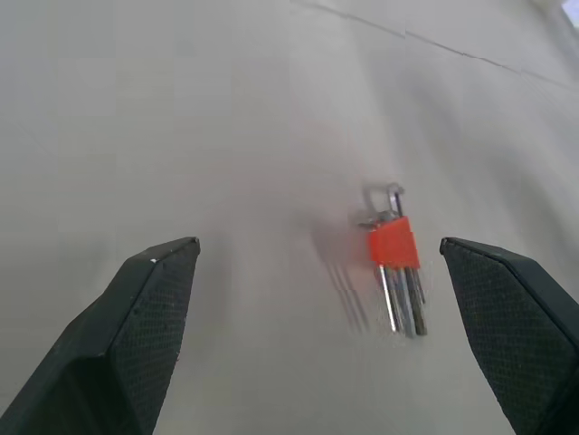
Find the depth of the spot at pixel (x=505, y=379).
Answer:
2.9 inches
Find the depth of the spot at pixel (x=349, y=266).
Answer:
6.9 inches
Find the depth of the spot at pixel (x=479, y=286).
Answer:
3.3 inches
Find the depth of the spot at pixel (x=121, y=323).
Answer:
2.4 inches
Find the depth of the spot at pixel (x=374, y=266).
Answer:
7.3 inches
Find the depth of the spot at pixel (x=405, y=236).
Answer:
7.3 inches
